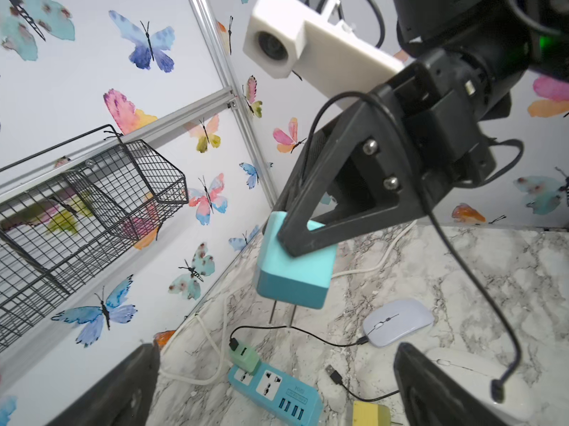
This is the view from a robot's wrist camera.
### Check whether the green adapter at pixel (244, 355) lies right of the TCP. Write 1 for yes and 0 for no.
0

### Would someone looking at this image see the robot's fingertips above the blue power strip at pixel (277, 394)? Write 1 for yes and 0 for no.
1

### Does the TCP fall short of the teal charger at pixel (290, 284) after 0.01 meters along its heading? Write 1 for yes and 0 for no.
1

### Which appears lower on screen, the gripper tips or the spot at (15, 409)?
the spot at (15, 409)

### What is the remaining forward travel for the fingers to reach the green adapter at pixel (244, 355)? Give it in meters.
0.186 meters

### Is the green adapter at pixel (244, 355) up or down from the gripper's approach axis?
down

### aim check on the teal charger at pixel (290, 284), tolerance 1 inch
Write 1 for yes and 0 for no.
1

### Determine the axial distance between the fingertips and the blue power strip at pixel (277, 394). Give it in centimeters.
14.7 centimeters

